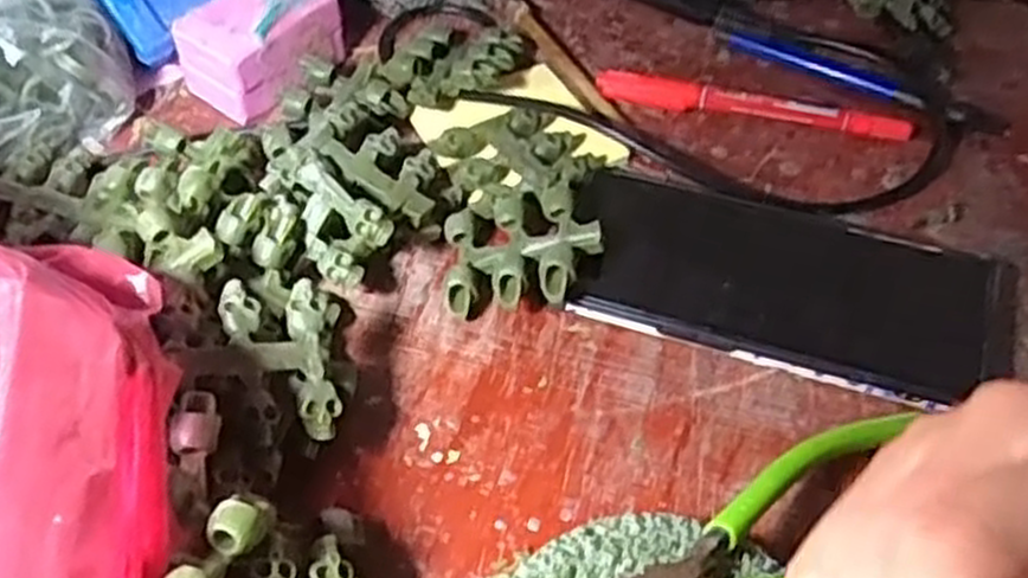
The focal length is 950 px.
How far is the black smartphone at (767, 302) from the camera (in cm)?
37.0
